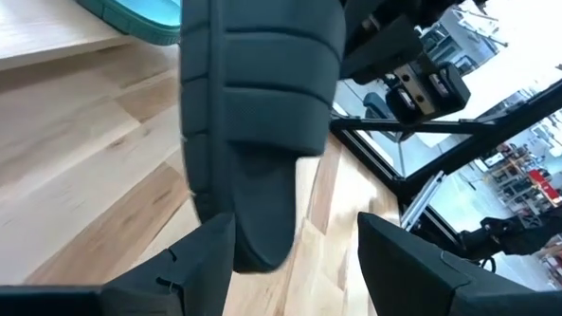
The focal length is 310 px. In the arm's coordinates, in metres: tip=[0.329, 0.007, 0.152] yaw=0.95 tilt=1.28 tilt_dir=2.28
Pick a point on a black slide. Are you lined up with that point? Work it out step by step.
Black slide: at (262, 46)
Spot straight below the gripper: (260, 256)
Offset right in the image ≈ -0.040 m
Offset up in the image ≈ 0.053 m
Image right, in the arm's axes = (cos(yaw), sin(yaw)) = (cos(0.95), sin(0.95)) = (0.582, 0.813)
Image up, in the arm's axes = (-sin(yaw), cos(yaw)) = (-0.813, 0.582)
Move = offset right × image right + offset up × image up = -0.040 × (0.582, 0.813) + 0.053 × (-0.813, 0.582) = (-0.066, -0.002) m
Goal = tip + move = (0.329, 0.007) + (-0.066, -0.002) = (0.263, 0.005) m
Distance to move = √((-0.066)² + (-0.002)²) = 0.066 m
Lined up (within 0.02 m)? 0.066 ≥ 0.02, so no
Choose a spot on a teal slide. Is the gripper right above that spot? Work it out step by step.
Teal slide: at (145, 19)
Spot straight below the gripper: (260, 256)
Offset right in the image ≈ -0.108 m
Offset up in the image ≈ 0.260 m
Image right, in the arm's axes = (cos(yaw), sin(yaw)) = (cos(0.95), sin(0.95)) = (0.582, 0.813)
Image up, in the arm's axes = (-sin(yaw), cos(yaw)) = (-0.813, 0.582)
Move = offset right × image right + offset up × image up = -0.108 × (0.582, 0.813) + 0.260 × (-0.813, 0.582) = (-0.274, 0.064) m
Goal = tip + move = (0.329, 0.007) + (-0.274, 0.064) = (0.055, 0.071) m
Distance to move = √((-0.274)² + 0.064²) = 0.281 m
Lined up (within 0.02 m)? 0.281 ≥ 0.02, so no
